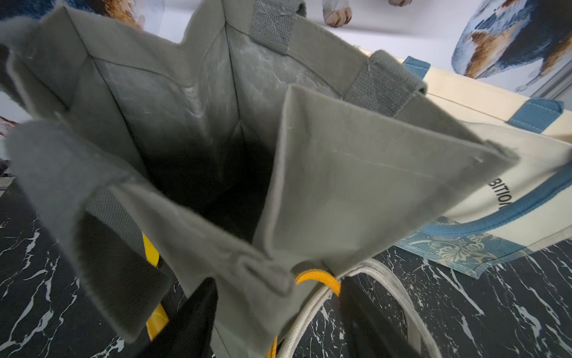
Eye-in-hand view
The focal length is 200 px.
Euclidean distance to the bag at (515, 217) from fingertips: 315 millimeters
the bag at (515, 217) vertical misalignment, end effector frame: 61 millimeters down
